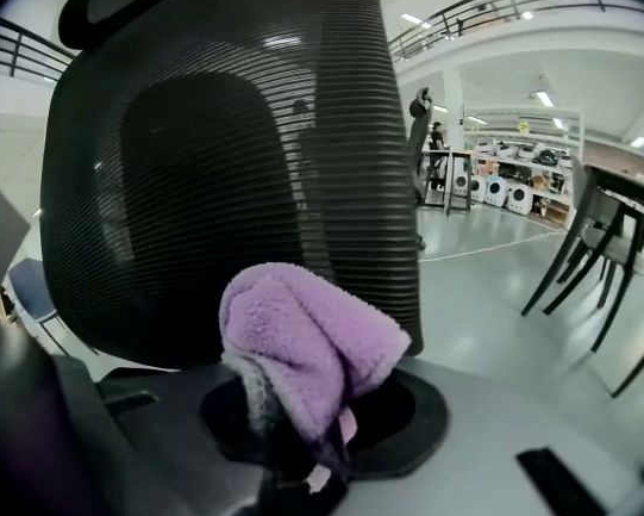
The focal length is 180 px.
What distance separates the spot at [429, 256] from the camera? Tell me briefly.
It's 3.6 feet away.
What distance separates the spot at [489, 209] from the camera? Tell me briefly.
It's 6.3 feet away.
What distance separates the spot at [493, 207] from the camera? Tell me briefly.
It's 6.4 feet away.
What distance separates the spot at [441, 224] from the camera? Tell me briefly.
It's 5.1 feet away.
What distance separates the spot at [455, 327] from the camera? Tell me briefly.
It's 2.0 feet away.
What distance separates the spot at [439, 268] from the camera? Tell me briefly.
It's 3.2 feet away.
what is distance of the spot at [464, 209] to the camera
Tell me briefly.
Maybe 6.2 feet.
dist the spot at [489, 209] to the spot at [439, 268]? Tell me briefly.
roughly 6.7 feet
